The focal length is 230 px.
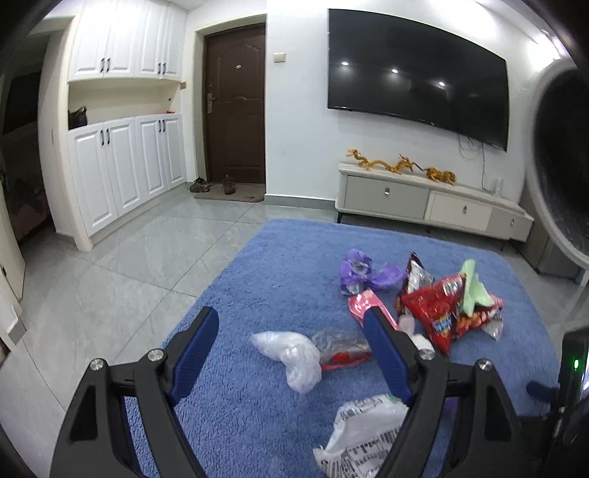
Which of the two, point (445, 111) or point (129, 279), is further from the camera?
point (445, 111)

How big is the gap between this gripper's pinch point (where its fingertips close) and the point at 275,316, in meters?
0.149

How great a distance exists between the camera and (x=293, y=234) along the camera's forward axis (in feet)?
1.491

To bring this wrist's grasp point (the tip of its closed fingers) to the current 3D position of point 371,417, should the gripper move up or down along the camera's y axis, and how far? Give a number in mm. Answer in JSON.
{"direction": "down", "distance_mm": 89}

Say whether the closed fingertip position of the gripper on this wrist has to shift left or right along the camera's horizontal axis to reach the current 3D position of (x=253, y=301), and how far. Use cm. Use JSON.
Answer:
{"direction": "left", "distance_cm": 5.1}

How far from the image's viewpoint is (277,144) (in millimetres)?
1663

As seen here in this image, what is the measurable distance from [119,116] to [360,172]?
2.174 metres

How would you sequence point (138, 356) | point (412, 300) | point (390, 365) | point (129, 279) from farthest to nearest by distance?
point (129, 279)
point (138, 356)
point (412, 300)
point (390, 365)

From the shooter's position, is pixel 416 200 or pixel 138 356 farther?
pixel 416 200

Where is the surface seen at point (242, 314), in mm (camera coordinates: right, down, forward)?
(-62, 84, 269)

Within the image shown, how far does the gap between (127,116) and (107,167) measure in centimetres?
65.3

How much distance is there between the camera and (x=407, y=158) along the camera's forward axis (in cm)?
139.6

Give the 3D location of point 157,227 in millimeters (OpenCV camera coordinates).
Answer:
(-1073, -166, 1582)

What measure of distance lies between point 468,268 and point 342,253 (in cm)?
21.8

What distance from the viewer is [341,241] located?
1.413ft

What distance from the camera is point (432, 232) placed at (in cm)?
155.4

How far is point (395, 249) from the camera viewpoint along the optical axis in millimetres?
404

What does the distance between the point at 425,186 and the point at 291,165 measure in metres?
1.029

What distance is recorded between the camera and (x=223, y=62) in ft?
5.986

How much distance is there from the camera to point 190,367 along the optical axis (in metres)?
0.073

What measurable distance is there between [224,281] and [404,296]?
250 millimetres

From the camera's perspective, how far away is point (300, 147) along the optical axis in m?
1.635

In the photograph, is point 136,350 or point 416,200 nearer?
point 136,350

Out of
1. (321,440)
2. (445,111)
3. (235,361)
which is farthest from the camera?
(445,111)

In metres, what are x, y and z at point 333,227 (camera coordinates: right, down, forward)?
(0.090, -0.043, 0.478)

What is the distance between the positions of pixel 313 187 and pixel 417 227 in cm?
91.0

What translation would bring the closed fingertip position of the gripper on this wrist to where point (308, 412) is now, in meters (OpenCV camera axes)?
(0.015, 0.114, 0.034)
